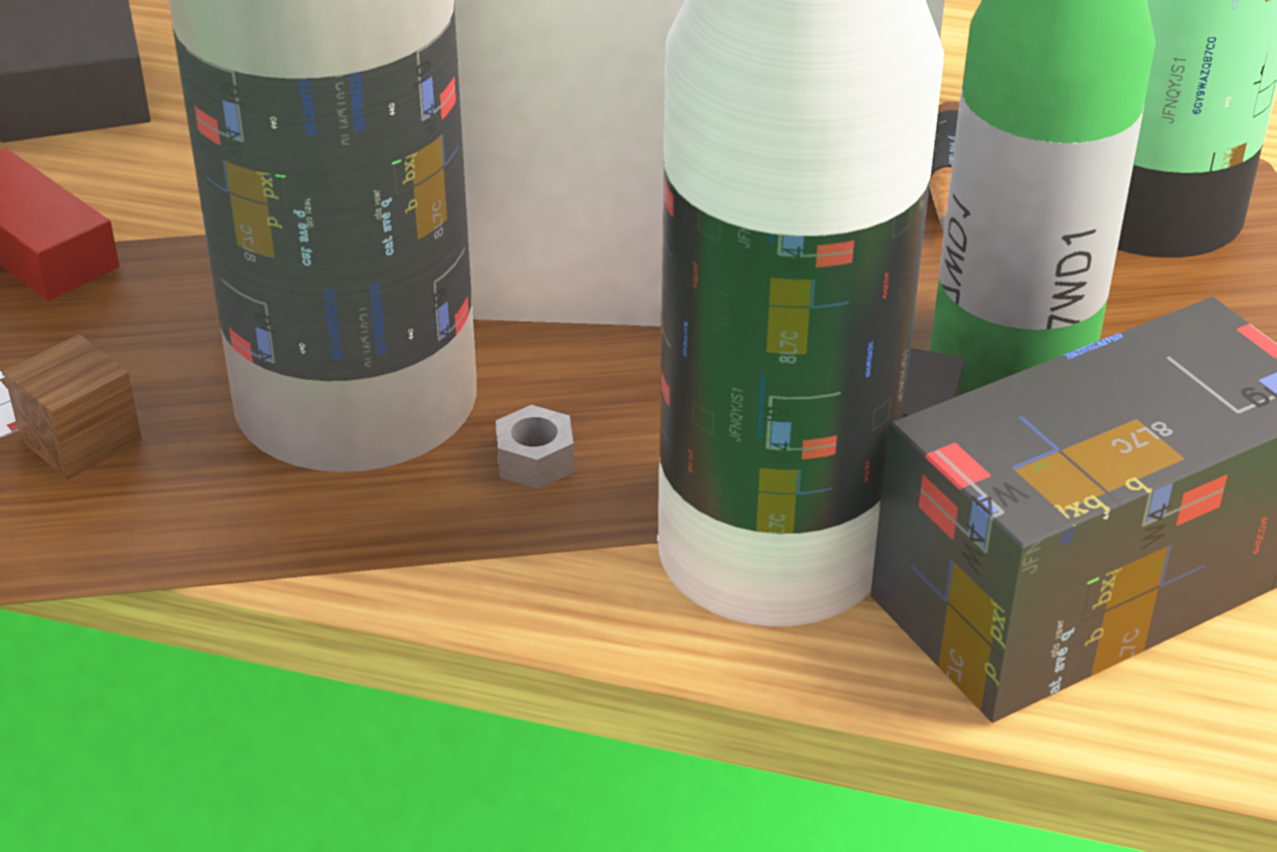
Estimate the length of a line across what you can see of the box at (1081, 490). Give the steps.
Actual span ≈ 9.6 cm
Opposite edges: (1033, 367), (1144, 650)
Apparent span = √((1144 - 1033)² + (650 - 367)²) = 304 px
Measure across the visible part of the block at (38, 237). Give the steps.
Actual span ≈ 3.9 cm
Opposite edges: (13, 274), (70, 192)
Apparent span = √((70 - 13)² + (274 - 192)²) = 100 px
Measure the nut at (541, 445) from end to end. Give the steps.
Actual span ≈ 2.6 cm
Opposite edges: (497, 448), (572, 444)
Apparent span = √((572 - 497)² + (448 - 444)²) = 75 px
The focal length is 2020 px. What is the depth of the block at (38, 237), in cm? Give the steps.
Distance = focal length · actual span / apparent span = 2020 · 3.9 / 100 = 78.8 cm
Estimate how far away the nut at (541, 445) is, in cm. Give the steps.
Distance = focal length · actual span / apparent span = 2020 · 2.6 / 75 = 70.0 cm
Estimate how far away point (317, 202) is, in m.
0.629
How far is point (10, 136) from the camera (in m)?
0.863
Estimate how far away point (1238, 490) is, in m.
0.608
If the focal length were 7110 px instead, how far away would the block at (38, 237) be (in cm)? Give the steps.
Distance = focal length · actual span / apparent span = 7110 · 3.9 / 100 = 277.3 cm
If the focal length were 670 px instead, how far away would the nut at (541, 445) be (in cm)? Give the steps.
Distance = focal length · actual span / apparent span = 670 · 2.6 / 75 = 23.2 cm
